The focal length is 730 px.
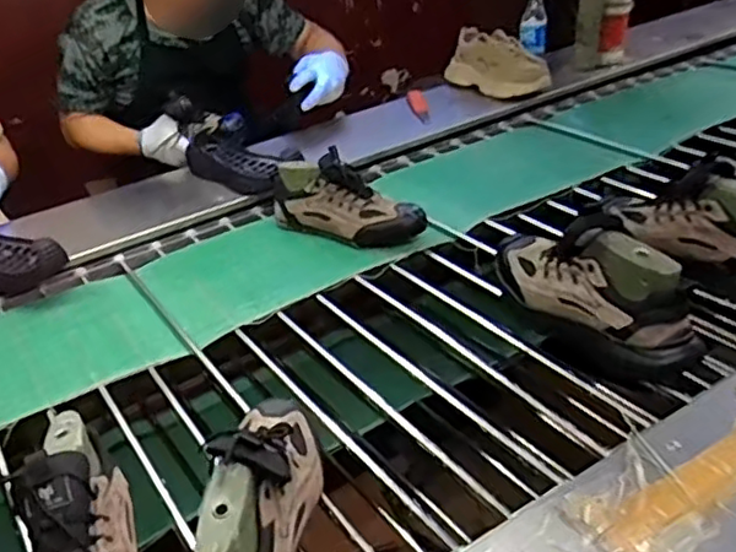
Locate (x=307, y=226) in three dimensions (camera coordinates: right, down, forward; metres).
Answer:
(-0.109, -0.085, 1.252)

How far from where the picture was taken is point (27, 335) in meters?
1.04

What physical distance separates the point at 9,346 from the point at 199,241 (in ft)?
1.30

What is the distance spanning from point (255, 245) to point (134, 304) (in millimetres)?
240

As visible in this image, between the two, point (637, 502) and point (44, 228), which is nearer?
point (637, 502)

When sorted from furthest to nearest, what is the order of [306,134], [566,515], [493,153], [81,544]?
1. [306,134]
2. [493,153]
3. [566,515]
4. [81,544]

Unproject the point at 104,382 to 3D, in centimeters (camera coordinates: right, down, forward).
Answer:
(-35.2, 14.2, 93.5)

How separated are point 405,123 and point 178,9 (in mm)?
576

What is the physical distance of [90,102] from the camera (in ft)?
5.30

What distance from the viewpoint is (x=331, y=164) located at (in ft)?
4.00

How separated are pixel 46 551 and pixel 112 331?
0.48 metres

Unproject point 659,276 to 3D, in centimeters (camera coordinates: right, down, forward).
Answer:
(32.4, 0.1, 87.5)

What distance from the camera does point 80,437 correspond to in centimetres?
69.5

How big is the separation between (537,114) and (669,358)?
38.74 inches

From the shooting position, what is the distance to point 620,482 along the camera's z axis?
73.4 centimetres

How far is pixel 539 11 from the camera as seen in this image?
1796 mm

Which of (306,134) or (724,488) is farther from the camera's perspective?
(306,134)

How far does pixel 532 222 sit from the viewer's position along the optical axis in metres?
1.29

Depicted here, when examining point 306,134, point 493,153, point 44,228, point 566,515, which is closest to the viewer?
point 566,515

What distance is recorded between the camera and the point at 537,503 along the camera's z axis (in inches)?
28.50

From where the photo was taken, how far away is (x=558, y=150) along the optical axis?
1.61 m

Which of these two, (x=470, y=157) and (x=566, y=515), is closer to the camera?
(x=566, y=515)

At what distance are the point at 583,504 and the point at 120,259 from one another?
851 millimetres
